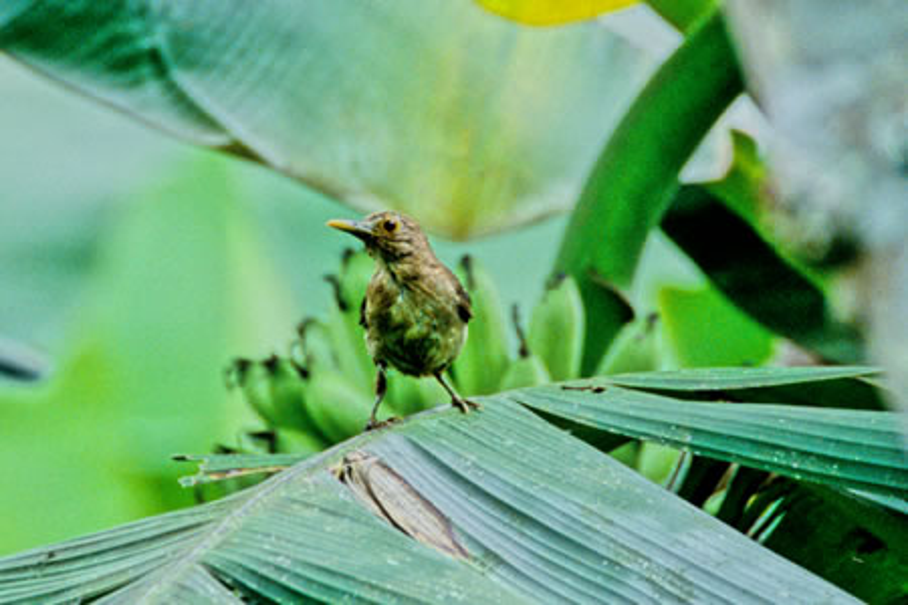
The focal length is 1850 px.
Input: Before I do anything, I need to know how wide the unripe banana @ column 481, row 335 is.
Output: 0.03 meters.
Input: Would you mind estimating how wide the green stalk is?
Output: 0.07 meters.
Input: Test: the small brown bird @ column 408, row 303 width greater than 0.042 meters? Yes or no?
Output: Yes.
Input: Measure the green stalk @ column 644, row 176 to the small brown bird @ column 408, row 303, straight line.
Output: 0.37 meters.
